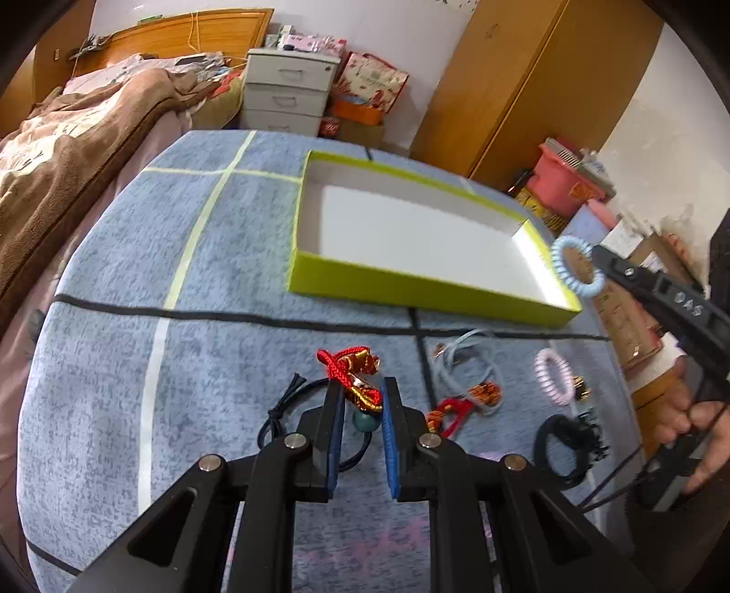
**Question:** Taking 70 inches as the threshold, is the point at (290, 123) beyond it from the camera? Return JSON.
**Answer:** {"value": false}

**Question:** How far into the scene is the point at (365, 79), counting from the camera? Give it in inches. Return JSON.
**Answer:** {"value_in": 42.7}

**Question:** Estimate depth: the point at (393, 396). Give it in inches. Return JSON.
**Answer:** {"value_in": 3.9}

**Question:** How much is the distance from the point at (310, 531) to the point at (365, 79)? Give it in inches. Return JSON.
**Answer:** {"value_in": 65.1}

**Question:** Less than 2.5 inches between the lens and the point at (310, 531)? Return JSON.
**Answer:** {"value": false}

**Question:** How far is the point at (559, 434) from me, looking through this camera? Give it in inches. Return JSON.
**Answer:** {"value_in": 6.3}

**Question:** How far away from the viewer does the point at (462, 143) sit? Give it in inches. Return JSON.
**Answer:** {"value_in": 39.4}

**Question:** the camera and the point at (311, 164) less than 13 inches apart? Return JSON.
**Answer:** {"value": true}

